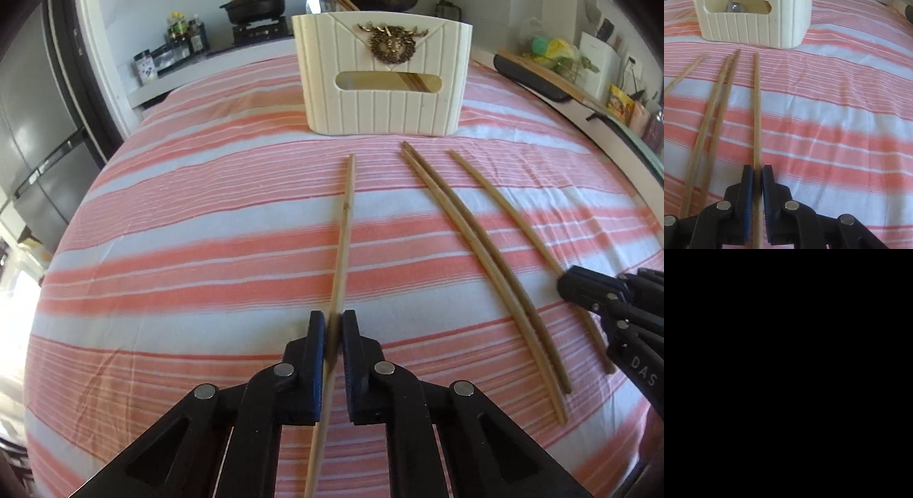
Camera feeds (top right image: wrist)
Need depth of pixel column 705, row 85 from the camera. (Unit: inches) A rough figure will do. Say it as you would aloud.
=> seven inches
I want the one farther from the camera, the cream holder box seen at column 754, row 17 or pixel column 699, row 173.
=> the cream holder box seen at column 754, row 17
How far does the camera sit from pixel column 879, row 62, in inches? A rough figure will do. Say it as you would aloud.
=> nine inches
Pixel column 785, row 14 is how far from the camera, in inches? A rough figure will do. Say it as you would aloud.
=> seven inches
